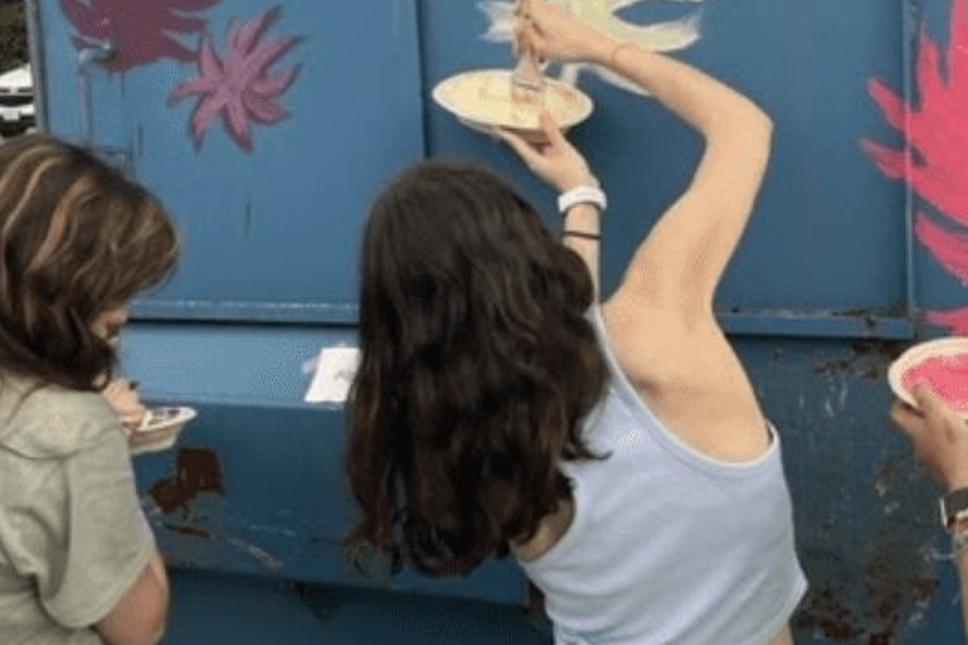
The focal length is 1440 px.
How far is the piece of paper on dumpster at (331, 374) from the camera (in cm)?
233.4
